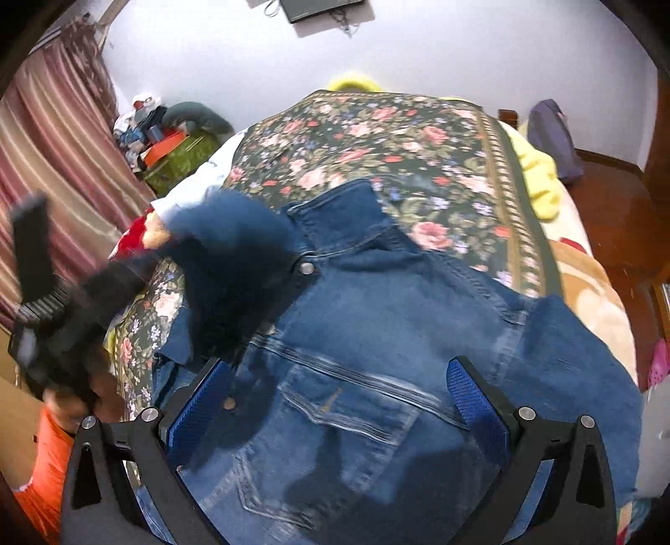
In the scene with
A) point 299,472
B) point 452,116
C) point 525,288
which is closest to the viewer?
point 299,472

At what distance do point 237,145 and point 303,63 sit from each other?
838 millimetres

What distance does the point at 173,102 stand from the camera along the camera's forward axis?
124.2cm

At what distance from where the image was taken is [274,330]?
0.965 feet

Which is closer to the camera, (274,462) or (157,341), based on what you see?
(274,462)

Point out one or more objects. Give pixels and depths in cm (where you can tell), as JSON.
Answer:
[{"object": "purple bag", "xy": [552, 134]}, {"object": "red plush toy", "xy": [133, 235], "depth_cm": 59.8}, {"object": "chest pocket", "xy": [346, 403], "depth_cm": 20.1}, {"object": "striped curtain", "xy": [62, 146]}, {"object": "blue denim jacket", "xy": [376, 318], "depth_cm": 25.5}, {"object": "raised sleeve", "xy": [234, 239]}]

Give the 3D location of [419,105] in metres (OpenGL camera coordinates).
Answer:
(0.203, 0.441, -0.506)

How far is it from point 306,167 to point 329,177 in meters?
0.16

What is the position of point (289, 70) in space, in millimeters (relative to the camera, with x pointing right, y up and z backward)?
(-276, 1214, -1080)

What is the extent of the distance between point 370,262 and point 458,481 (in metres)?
0.24

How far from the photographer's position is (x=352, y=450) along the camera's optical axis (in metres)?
0.17

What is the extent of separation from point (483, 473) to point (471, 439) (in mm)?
29

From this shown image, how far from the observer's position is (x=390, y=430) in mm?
172

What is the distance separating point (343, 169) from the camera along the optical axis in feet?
1.26

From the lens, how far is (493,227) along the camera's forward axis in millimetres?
252

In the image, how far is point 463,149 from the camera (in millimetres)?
378

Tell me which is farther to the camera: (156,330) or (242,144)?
(242,144)

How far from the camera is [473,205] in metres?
0.29
